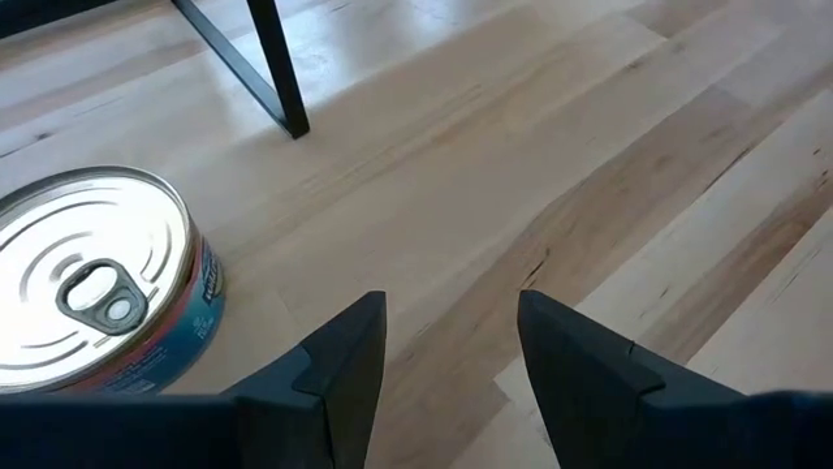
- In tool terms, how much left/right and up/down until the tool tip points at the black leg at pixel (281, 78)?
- 3.0in left and 2.3in up, then it's aligned.
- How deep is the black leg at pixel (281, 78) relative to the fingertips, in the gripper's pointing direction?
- Around 4.6in to go.
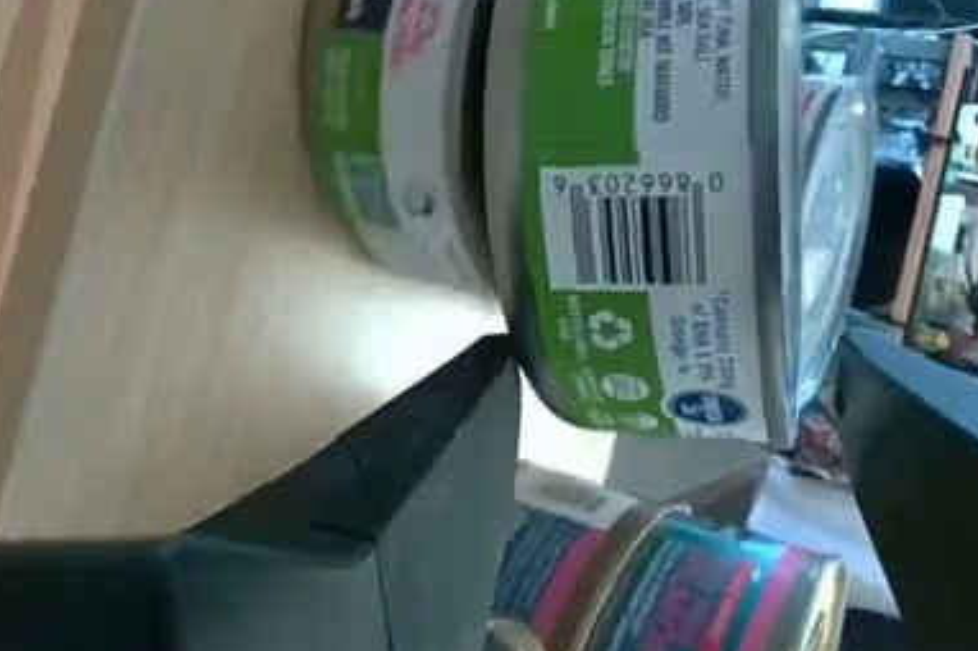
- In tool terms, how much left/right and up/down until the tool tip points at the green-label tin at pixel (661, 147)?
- 0.2in left and 1.1in up, then it's aligned.
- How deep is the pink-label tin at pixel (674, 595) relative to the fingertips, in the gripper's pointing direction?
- Around 1.6in to go.
